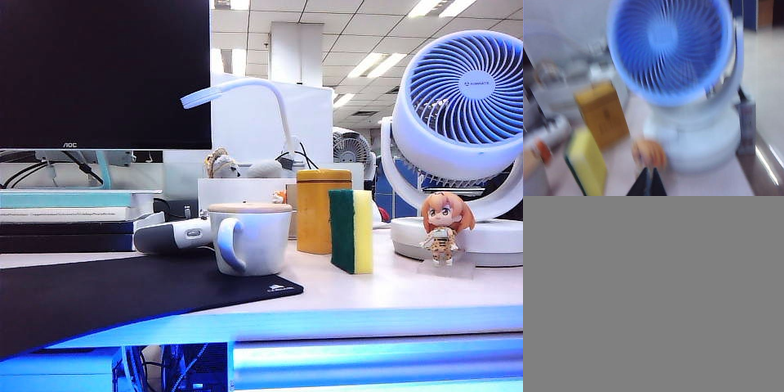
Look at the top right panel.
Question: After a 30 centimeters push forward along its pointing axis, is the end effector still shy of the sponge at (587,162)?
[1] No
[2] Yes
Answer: [1]

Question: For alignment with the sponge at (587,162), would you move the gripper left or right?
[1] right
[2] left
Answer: [2]

